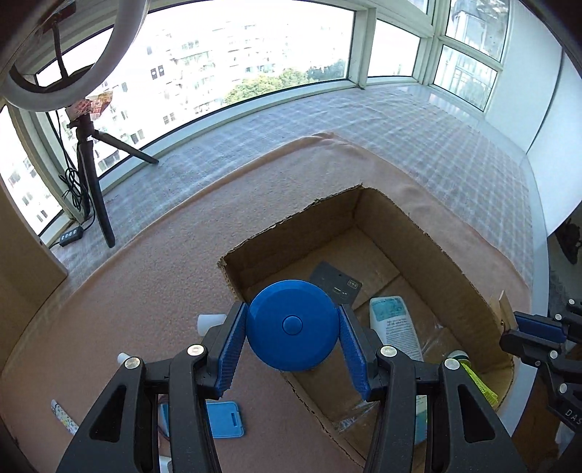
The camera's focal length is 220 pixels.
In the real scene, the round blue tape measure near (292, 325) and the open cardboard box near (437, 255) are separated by 16.8 cm, point to point.
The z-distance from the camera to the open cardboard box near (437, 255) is 18.7 cm.
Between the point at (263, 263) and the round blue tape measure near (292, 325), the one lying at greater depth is the point at (263, 263).
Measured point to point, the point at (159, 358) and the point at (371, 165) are 40.0 cm apart.
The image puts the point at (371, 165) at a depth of 33.6 cm.
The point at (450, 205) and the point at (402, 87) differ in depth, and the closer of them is the point at (450, 205).
